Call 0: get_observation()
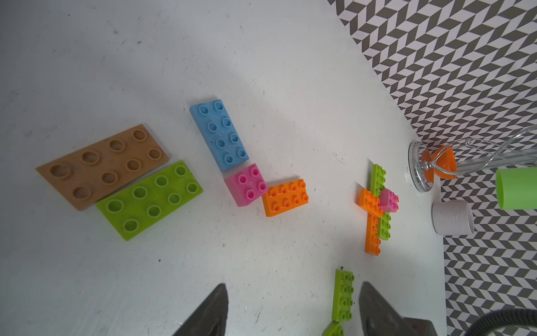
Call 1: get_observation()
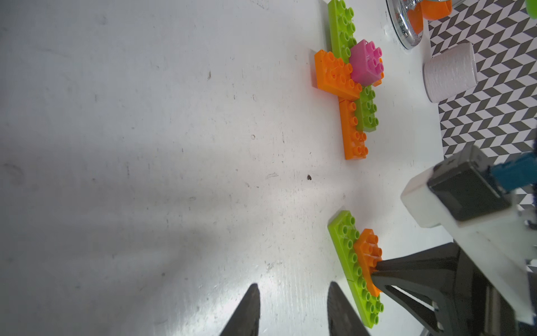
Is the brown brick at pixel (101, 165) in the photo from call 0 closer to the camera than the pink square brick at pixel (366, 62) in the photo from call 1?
yes
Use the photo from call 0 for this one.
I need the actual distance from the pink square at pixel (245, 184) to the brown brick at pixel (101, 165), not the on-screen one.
0.113 m
